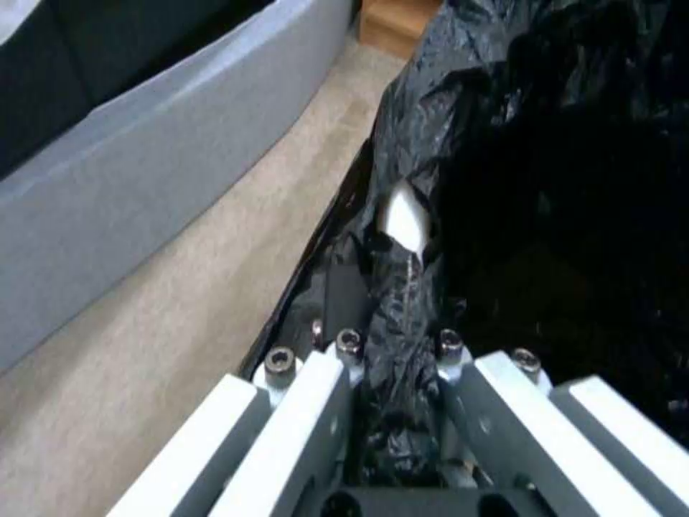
> Am I right that the point at column 111, row 118 is closer to the camera than the point at column 354, row 243, or not?
no
> Am I right that the point at column 354, row 25 is closer to the camera than the point at column 52, row 90, or not?
no
> Am I right that the point at column 203, row 353 is closer to the camera than the point at column 398, row 31, or not?
yes
> If I'm looking through this camera, how far away is the point at column 155, row 37 (m)? Just the number.
0.468
> Find the real distance, not the image one, between the point at column 203, row 353 and the point at column 398, row 31. (in m) Just the number.
0.760
> Not the pixel distance, the real one: how far is the point at column 354, row 243 from the point at column 354, row 25 (m)? Just the number.
0.976
